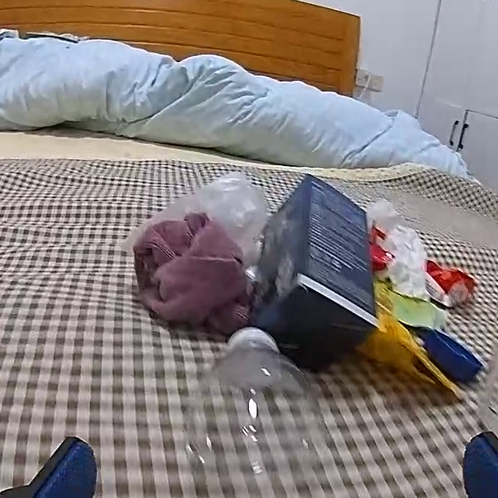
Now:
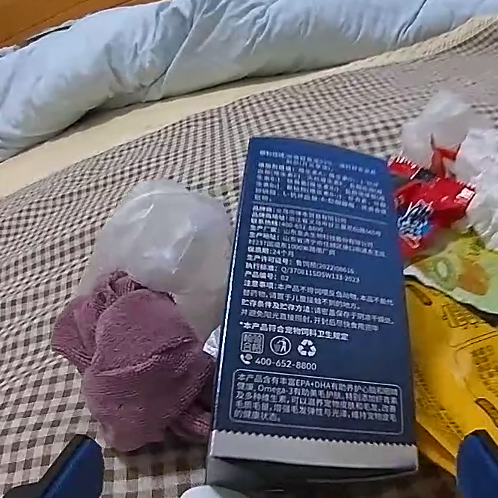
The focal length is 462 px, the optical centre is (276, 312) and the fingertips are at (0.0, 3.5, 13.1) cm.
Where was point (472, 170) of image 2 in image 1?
[393, 247]
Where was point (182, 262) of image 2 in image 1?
[245, 224]
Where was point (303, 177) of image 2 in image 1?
[331, 200]
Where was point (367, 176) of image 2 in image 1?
[358, 214]
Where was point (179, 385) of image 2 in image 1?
[233, 283]
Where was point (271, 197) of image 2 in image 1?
[318, 201]
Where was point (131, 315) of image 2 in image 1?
[218, 236]
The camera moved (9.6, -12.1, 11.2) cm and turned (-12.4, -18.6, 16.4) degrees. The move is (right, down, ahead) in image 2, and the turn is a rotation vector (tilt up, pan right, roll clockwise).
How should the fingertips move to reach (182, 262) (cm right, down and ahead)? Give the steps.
Same point in image 1: (245, 224)
Lens distortion: small
Corrected for the turn = (245, 224) rotated by (12.4, 18.6, -16.4) degrees = (357, 103)
Disparity in x = 357 - 182 = 175 px
Pixels from centre = 357 - 276 = 81 px
Depth = (focal length · move right - pixels from centre · move ahead) / disparity = (462 · 9.6 - 81 · 11.2) / 175 = (4435.2 - 907.2) / 175 = 3528 / 175 = 20.2 cm
Right of the camera = (x - centre x) · depth / focal length = (182 - 276) · 20.2 / 462 = -4.1 cm
Down from the camera = (y - centre y) · depth / focal length = (262 - 312) · 20.2 / 462 = -2.2 cm
From the fingertips = (right, down, depth) - fingertips = (-4.1, -2.2, 20.2) - (0.0, 3.5, 13.1) = (-4.1, -5.7, 7.1) cm
Would the fingertips close on that exact spot? no
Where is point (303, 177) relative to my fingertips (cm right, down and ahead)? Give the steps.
Same point in image 1: (331, 200)
Lens distortion: small
Corrected for the turn = (331, 200) rotated by (12.4, 18.6, -16.4) degrees = (448, 34)
Disparity in x = 448 - 303 = 145 px
Pixels from centre = 448 - 276 = 172 px
Depth = (focal length · move right - pixels from centre · move ahead) / disparity = (462 · 9.6 - 172 · 11.2) / 145 = (4435.2 - 1926.4) / 145 = 2508.8 / 145 = 17.3 cm
Right of the camera = (x - centre x) · depth / focal length = (303 - 276) · 17.3 / 462 = 1.0 cm
Down from the camera = (y - centre y) · depth / focal length = (177 - 312) · 17.3 / 462 = -5.1 cm
From the fingertips = (right, down, depth) - fingertips = (1.0, -5.1, 17.3) - (0.0, 3.5, 13.1) = (1.0, -8.6, 4.2) cm
Would the fingertips close on that exact spot? no
